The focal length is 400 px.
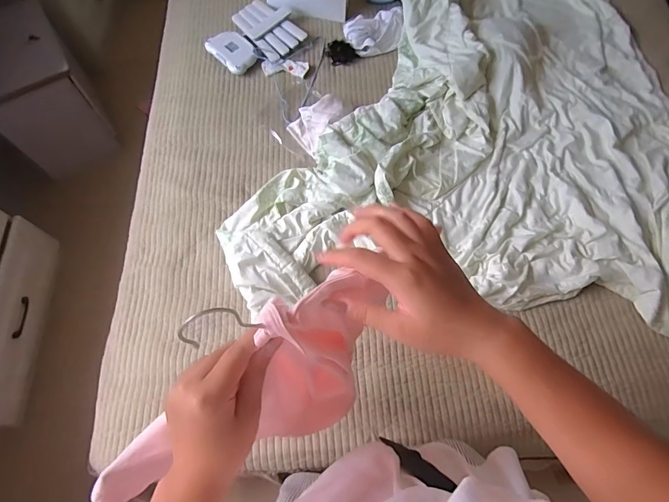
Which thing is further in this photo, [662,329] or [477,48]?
[477,48]

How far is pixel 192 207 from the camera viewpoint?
1.110 m

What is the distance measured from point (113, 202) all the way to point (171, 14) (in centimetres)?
86.9

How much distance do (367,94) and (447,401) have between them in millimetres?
941

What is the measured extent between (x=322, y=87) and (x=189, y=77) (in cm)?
43.1

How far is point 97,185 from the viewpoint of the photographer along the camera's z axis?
177.7cm

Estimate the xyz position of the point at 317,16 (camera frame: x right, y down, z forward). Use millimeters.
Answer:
(-62, -823, 1397)

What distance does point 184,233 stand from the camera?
1.086 m

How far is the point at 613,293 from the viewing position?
1012 mm

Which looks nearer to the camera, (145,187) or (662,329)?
(662,329)

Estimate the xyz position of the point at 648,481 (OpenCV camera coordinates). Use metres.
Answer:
(0.229, 0.168, 0.291)

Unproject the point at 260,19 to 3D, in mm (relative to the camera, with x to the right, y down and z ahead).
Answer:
(-253, -790, 1361)

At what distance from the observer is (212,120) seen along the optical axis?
1232 millimetres

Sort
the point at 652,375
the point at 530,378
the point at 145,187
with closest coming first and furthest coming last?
1. the point at 530,378
2. the point at 652,375
3. the point at 145,187

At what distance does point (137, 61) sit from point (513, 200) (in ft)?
6.628

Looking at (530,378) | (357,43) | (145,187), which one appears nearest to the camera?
(530,378)

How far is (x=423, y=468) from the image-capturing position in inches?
16.71

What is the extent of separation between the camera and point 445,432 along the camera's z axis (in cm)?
89.1

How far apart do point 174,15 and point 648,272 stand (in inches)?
66.96

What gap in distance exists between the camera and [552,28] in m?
1.391

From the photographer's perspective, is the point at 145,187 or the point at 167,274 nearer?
the point at 167,274

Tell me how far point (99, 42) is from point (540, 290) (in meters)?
2.131

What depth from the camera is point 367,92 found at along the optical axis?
1.290 metres
